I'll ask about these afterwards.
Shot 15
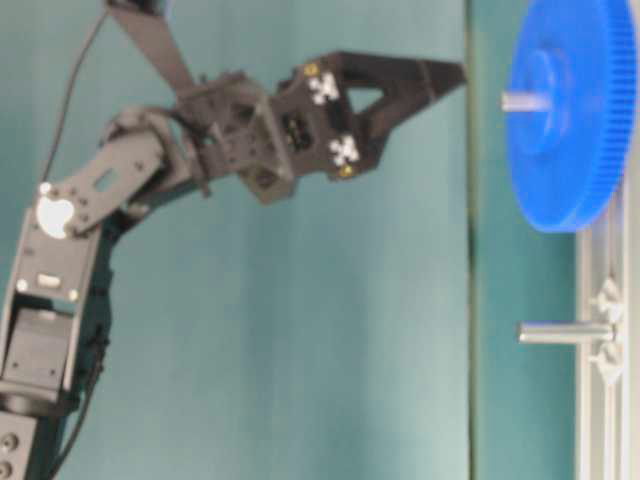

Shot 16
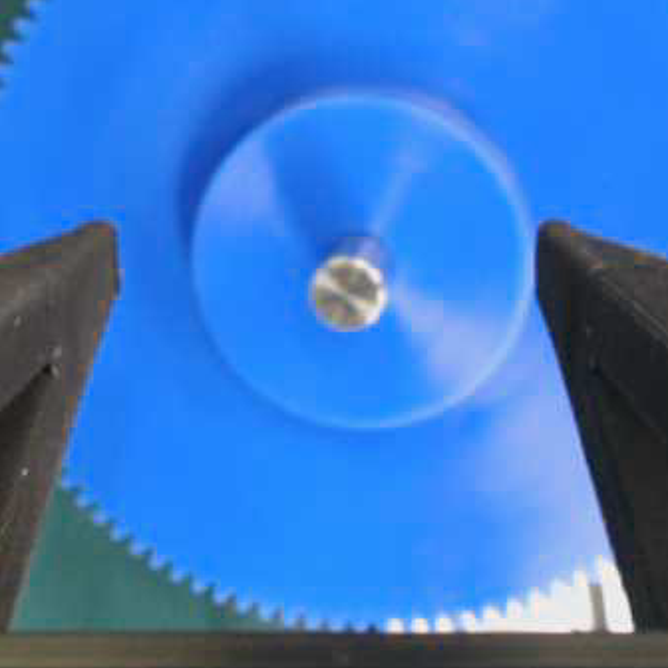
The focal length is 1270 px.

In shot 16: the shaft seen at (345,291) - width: 0.5in
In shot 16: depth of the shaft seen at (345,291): 7.8in
